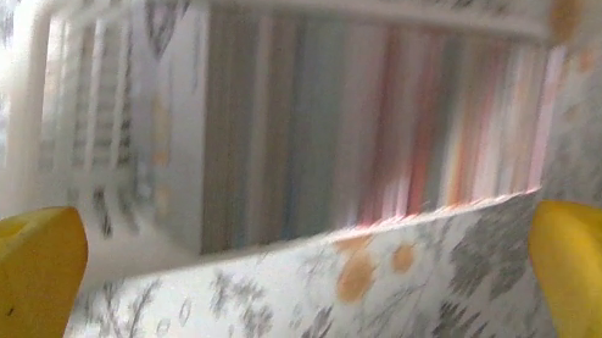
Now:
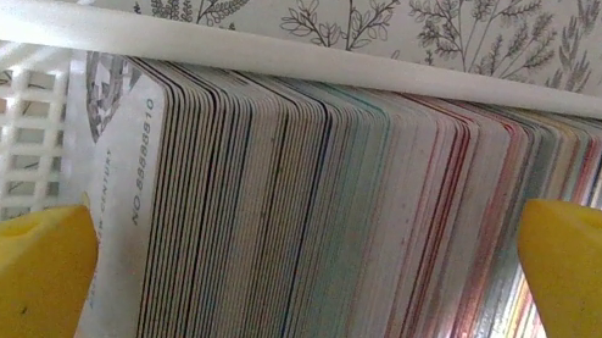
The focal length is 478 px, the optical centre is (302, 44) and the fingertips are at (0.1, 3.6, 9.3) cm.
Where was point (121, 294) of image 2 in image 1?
[190, 140]
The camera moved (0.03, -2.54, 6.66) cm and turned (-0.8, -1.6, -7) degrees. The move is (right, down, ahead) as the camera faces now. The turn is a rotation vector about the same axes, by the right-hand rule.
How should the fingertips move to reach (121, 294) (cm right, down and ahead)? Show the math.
In image 1: (190, 140)
Lens distortion: small
With the camera's turn undone = (190, 140) rotated by (0.8, 1.6, 7) degrees = (194, 119)
Disparity in y = 119 - 294 = -175 px
Pixels from centre = 119 - 44 = 75 px
Depth = (focal length * move down - pixels from centre * move ahead) / disparity = (478 * (-2.54) - 75 * 6.66) / (-175) = (-1214.12 - 499.5) / (-175) = -1713.62 / (-175) = 9.8 cm
Right of the camera = (x - centre x) * depth / focal length = (121 - 302) * 9.8 / 478 = -3.7 cm
Down from the camera = (y - centre y) * depth / focal length = (294 - 44) * 9.8 / 478 = 5.1 cm
From the fingertips = (right, down, depth) - fingertips = (-3.7, 5.1, 9.8) - (0.1, 3.6, 9.3) = (-3.8, 1.5, 0.5) cm
Is that point where the fingertips would close? maybe
